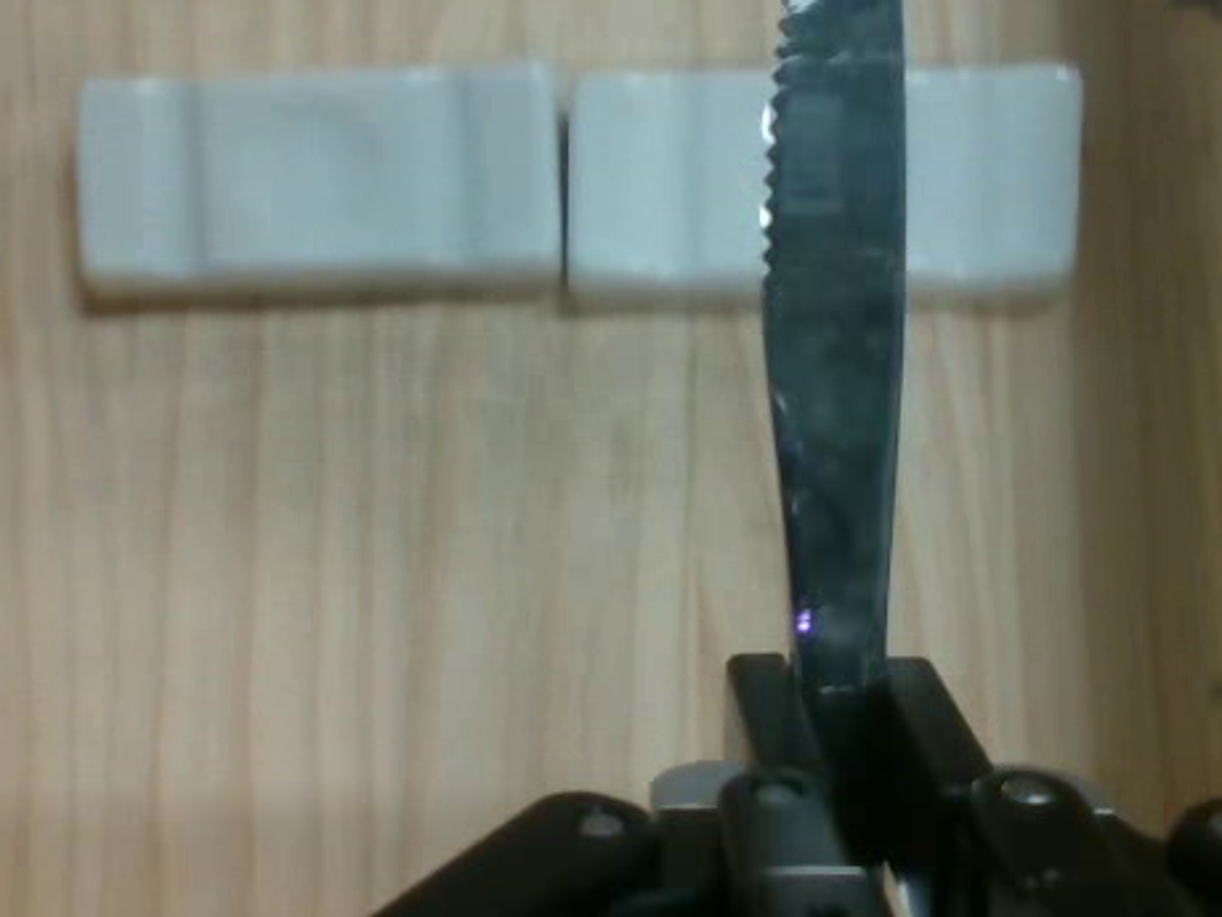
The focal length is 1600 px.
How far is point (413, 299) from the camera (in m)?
0.37
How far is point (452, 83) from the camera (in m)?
0.36
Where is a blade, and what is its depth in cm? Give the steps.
Pixel: (838, 115)
Endpoints: (769, 259), (904, 259)
Span in the image = 904 - 769 = 135 px
True span ≈ 1.4 cm
Distance from the camera = focal length × true span / span in the image = 1600 × 1.4 / 135 = 16.6 cm
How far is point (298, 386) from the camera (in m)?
0.37
